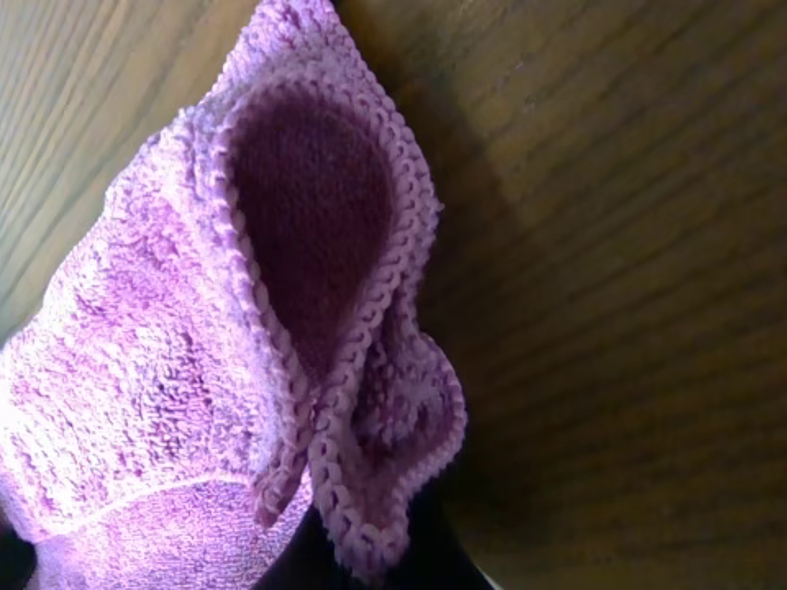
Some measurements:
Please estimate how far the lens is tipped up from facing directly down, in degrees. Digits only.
38

